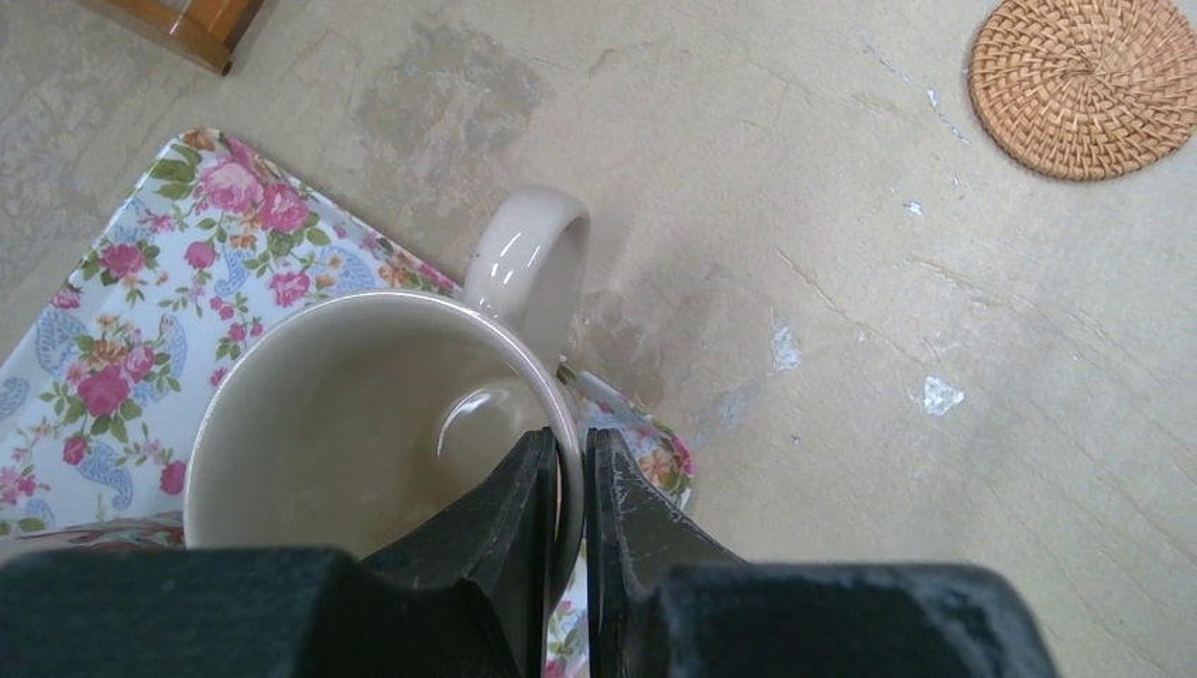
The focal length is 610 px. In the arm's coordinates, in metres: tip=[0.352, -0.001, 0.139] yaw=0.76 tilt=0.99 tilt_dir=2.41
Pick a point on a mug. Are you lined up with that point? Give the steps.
Mug: at (371, 410)
Going straight down, the gripper lands at: (575, 447)
Gap right in the image ≈ -0.064 m
Gap up in the image ≈ 0.010 m
Image right, in the arm's axes = (cos(yaw), sin(yaw)) = (cos(0.76), sin(0.76)) = (0.725, 0.689)
Image up, in the arm's axes = (-sin(yaw), cos(yaw)) = (-0.689, 0.725)
Move = gap right * image right + gap up * image up = -0.064 * (0.725, 0.689) + 0.010 * (-0.689, 0.725) = (-0.053, -0.037) m
Target = tip + move = (0.352, -0.001) + (-0.053, -0.037) = (0.299, -0.038) m
Length of the move = sqrt((-0.053)^2 + (-0.037)^2) = 0.065 m
Lined up (within 0.02 m)? 0.065 >= 0.02, so no
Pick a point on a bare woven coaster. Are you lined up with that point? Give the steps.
Bare woven coaster: at (1083, 69)
Going straight down, the gripper lands at: (575, 447)
Gap right in the image ≈ 0.209 m
Gap up in the image ≈ 0.164 m
Image right, in the arm's axes = (cos(yaw), sin(yaw)) = (cos(0.76), sin(0.76)) = (0.725, 0.689)
Image up, in the arm's axes = (-sin(yaw), cos(yaw)) = (-0.689, 0.725)
Move = gap right * image right + gap up * image up = 0.209 * (0.725, 0.689) + 0.164 * (-0.689, 0.725) = (0.039, 0.263) m
Target = tip + move = (0.352, -0.001) + (0.039, 0.263) = (0.391, 0.262) m
Length of the move = sqrt(0.039^2 + 0.263^2) = 0.266 m
Lined up (within 0.02 m)? 0.266 >= 0.02, so no
